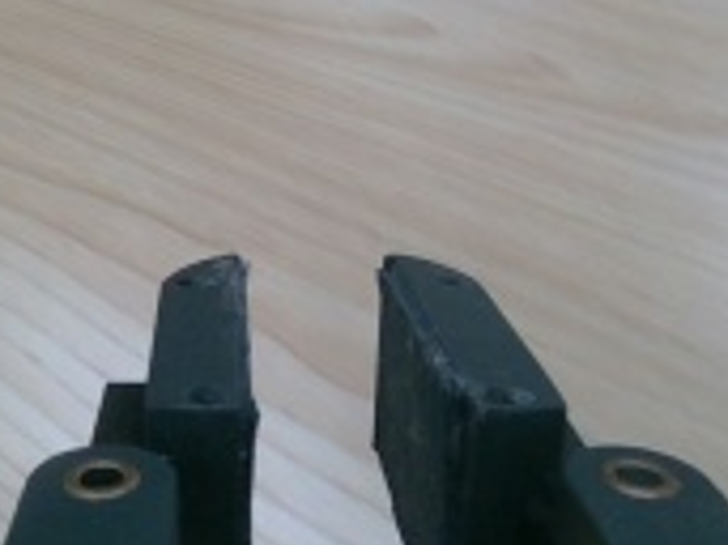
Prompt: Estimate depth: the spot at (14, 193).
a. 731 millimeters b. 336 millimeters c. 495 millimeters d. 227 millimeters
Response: d

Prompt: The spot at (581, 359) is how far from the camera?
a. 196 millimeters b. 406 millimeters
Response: a

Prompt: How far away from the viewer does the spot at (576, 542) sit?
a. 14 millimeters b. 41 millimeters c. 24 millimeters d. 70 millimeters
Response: d

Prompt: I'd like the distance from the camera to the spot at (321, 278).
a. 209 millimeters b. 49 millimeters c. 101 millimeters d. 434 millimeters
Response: a

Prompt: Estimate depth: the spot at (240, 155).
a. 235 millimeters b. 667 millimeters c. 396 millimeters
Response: a

